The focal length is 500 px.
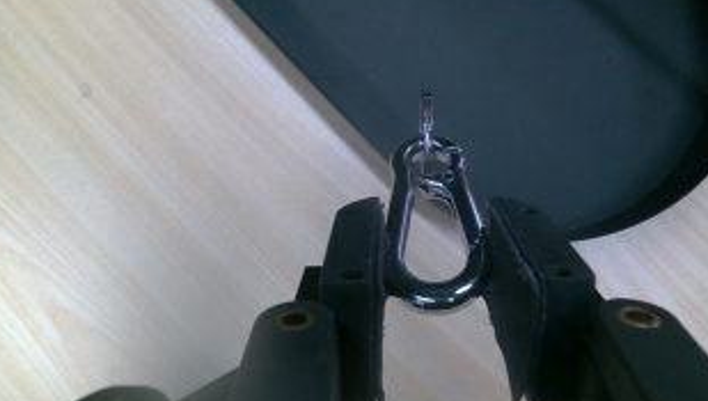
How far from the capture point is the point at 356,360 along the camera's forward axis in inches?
3.01

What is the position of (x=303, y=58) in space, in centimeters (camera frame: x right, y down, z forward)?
(-2.1, -6.2, 22.1)

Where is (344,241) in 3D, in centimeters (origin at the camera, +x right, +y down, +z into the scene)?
(-0.1, 0.7, 8.7)

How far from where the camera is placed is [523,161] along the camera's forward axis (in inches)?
8.25

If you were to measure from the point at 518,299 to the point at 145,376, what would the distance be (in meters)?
0.20

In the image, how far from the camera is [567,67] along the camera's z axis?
20.8cm

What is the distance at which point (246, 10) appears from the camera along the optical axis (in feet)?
0.74

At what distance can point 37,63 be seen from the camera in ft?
0.78

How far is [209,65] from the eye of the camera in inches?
8.93

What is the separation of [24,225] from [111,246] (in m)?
0.04

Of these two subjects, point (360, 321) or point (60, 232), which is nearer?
point (360, 321)

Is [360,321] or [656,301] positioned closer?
[360,321]

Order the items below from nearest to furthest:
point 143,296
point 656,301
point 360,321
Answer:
1. point 360,321
2. point 656,301
3. point 143,296

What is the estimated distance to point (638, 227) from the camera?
0.671 feet

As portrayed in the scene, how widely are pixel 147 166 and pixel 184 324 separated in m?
0.07

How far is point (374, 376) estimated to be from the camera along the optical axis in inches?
3.05

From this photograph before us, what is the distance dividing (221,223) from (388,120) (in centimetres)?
8.6

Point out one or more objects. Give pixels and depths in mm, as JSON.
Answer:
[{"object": "silver carabiner clip", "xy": [436, 294], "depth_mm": 99}]
